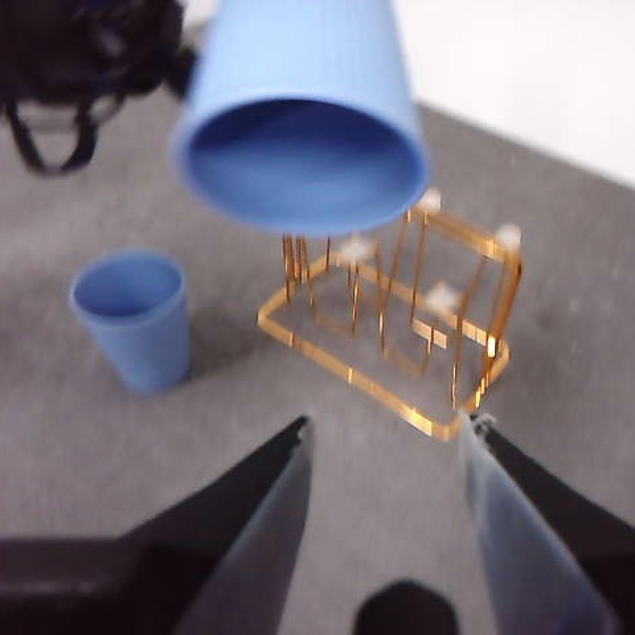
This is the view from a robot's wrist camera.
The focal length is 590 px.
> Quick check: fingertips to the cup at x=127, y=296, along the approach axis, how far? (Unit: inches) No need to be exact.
15
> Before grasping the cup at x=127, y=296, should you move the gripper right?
No.
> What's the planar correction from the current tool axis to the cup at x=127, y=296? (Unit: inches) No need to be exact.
9 left, 4 down
